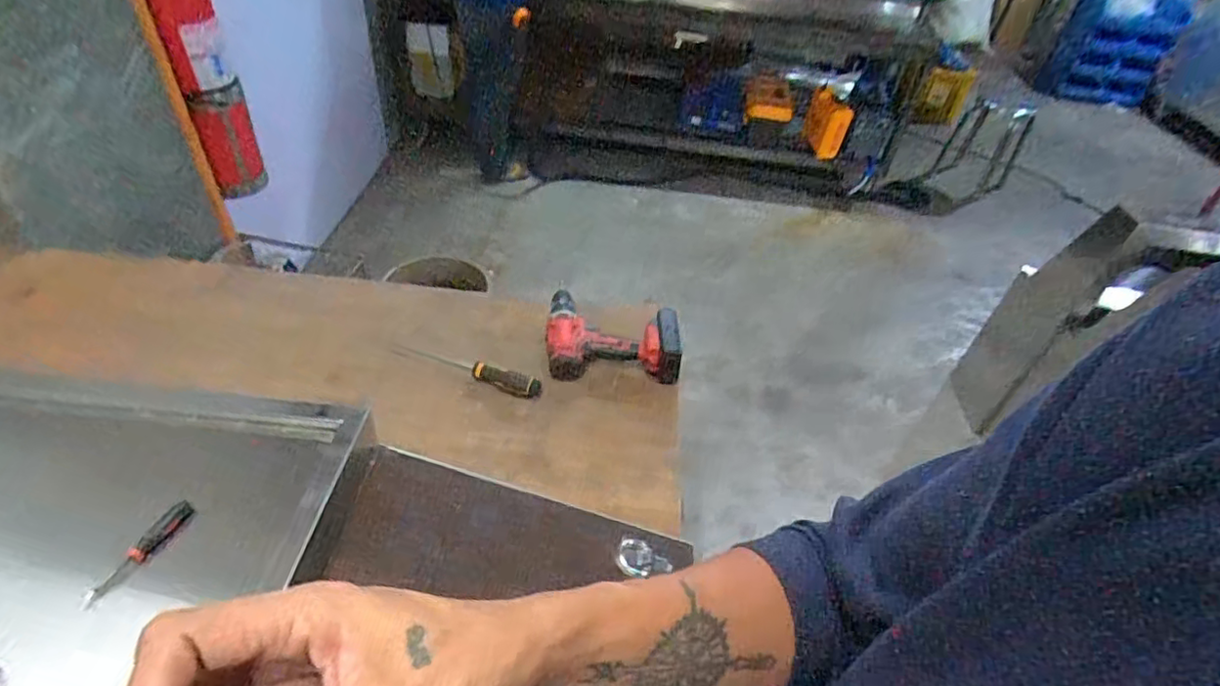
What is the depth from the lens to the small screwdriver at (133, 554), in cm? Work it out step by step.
Edges: (85, 609), (191, 503)
Actual span across the view ≈ 10.6 cm
Apparent span = √((191 − 85)² + (609 − 503)²) = 150 px
Focal length ≈ 610 px
Depth = focal length × actual span ÷ apparent span = 610 × 10.6 ÷ 150 = 43.1 cm
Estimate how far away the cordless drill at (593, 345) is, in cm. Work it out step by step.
Edges: (544, 334), (682, 351)
Actual span across the view ≈ 22.0 cm
Apparent span = √((682 − 544)² + (351 − 334)²) = 139 px
Depth = focal length × actual span ÷ apparent span = 610 × 22.0 ÷ 139 = 96.5 cm
